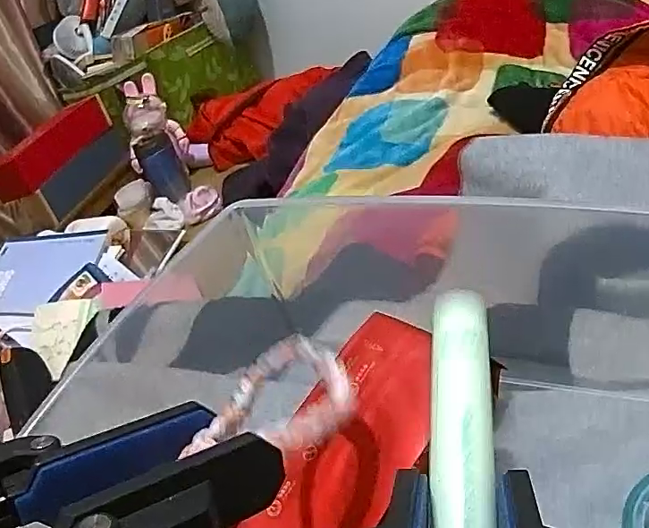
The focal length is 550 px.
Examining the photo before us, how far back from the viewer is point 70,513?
0.091 meters

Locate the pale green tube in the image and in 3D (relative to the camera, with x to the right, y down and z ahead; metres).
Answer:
(461,502), at (0.026, 0.047, 0.100)

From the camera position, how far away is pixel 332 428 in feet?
0.614

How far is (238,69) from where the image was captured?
5.957ft

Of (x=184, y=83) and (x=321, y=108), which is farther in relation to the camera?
(x=184, y=83)

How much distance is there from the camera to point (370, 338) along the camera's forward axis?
0.674 ft

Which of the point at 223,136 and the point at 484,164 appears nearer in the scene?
the point at 484,164

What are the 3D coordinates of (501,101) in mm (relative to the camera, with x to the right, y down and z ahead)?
(194, -193, 598)

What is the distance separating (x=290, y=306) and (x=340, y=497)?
0.110 meters

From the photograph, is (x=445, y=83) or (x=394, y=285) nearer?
(x=394, y=285)

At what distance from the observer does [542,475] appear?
0.165 meters

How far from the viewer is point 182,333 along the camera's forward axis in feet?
0.718

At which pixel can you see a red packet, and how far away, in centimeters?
(323,475), 17.7 centimeters

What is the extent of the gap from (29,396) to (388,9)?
1508 millimetres

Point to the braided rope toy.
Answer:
[287,399]

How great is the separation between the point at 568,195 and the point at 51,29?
6.972ft

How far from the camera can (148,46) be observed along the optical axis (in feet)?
5.218

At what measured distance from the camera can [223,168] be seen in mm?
1200

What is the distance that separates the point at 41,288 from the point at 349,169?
56.0 cm

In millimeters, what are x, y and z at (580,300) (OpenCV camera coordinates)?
(87, 11, 175)
